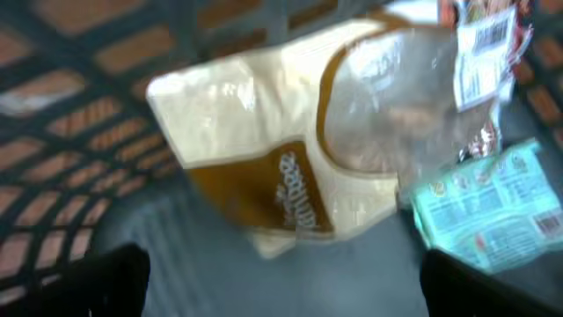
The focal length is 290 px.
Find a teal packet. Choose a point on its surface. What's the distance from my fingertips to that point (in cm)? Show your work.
Where the fingertips would meet: pixel (279, 260), depth ≈ 9.5 cm
Teal packet: pixel (487, 207), depth ≈ 20.2 cm
Ahead = object depth − fingertip depth = 20.2 − 9.5 = 10.7 cm
Right of the fingertips ≈ 14.8 cm
Down from the fingertips ≈ 0.1 cm
Distance = √(ahead² + right² + down²) = √(10.7² + 14.8² + 0.1²) = 18.3 cm
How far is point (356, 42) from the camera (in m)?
0.135
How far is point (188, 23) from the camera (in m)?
0.099
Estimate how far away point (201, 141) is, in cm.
13.5
